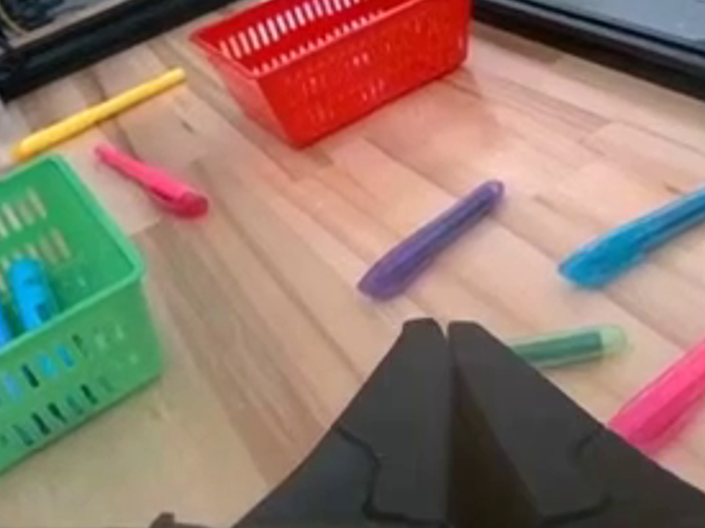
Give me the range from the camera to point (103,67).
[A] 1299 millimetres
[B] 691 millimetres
B
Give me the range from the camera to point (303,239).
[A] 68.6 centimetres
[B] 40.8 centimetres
B
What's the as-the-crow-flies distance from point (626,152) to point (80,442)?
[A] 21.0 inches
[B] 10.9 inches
B
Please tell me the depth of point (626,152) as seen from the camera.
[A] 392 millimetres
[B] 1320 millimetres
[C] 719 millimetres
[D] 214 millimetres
A
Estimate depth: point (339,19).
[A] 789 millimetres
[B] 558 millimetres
B
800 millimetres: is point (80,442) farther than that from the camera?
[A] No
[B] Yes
A
